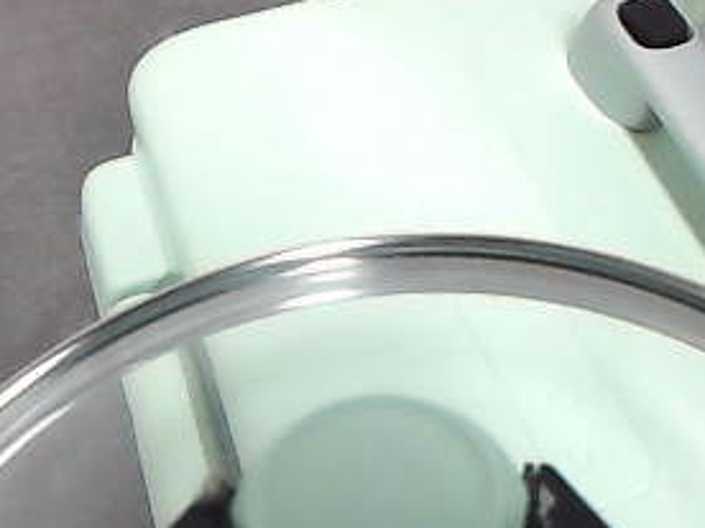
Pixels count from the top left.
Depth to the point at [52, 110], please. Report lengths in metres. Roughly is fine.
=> 0.48 m
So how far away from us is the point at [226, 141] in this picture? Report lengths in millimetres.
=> 350 mm
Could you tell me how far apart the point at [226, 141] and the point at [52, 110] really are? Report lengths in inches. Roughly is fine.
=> 6 in
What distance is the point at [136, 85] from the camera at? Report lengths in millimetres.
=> 368 mm
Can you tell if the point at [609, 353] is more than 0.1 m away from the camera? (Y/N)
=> Y
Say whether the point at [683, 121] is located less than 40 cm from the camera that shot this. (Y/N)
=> Y
